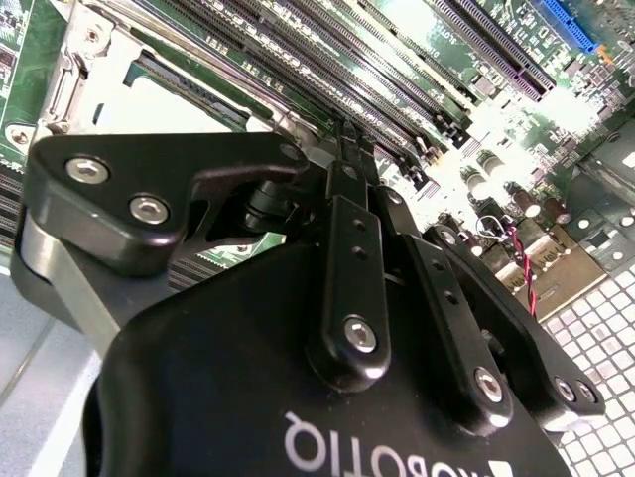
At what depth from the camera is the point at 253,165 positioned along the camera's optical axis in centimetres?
10.5

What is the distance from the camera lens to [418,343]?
0.284 ft

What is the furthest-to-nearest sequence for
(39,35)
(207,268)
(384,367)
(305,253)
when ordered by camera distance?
(207,268)
(39,35)
(305,253)
(384,367)

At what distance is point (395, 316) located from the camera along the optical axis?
0.298 ft

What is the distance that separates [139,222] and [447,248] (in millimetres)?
89

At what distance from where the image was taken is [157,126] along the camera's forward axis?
14.0cm

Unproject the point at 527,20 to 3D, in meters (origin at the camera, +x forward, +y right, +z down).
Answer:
(0.131, 0.071, -0.073)

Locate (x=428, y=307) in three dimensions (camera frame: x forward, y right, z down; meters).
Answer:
(0.090, 0.026, 0.016)

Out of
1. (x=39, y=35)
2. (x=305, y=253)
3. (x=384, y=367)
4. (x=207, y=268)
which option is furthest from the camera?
(x=207, y=268)

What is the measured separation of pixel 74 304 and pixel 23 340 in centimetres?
11.7

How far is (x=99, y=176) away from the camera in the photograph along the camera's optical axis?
7.5 centimetres

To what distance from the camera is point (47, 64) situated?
131 millimetres

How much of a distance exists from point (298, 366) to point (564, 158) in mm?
155

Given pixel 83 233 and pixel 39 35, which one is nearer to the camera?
pixel 83 233

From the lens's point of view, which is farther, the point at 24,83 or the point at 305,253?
the point at 24,83

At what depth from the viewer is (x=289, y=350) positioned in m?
0.069

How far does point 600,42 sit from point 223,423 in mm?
151

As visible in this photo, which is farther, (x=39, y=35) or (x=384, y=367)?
(x=39, y=35)

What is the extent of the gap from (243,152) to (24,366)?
0.128m

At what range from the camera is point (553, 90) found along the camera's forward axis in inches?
5.75

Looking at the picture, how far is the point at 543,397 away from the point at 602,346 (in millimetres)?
77

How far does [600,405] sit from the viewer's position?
93mm

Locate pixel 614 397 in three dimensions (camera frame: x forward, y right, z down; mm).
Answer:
(134, 103, 55)
